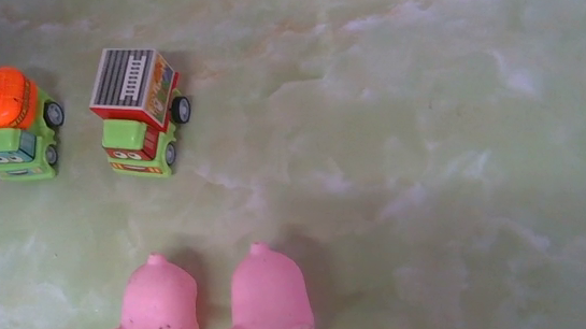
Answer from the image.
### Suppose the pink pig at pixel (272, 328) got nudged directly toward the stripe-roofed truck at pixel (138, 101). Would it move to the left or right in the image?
Left.

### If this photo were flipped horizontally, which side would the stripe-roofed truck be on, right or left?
Right.

